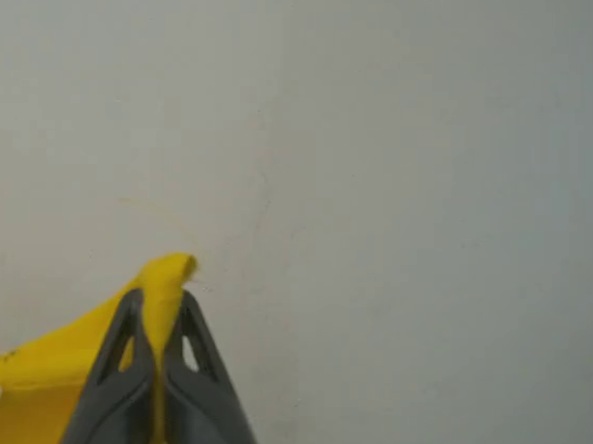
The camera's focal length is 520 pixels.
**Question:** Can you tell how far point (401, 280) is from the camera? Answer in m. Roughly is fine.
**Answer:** About 0.47 m

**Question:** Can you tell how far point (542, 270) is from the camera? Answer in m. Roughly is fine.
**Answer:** About 0.50 m

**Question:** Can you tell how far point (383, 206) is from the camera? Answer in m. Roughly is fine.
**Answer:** About 0.45 m

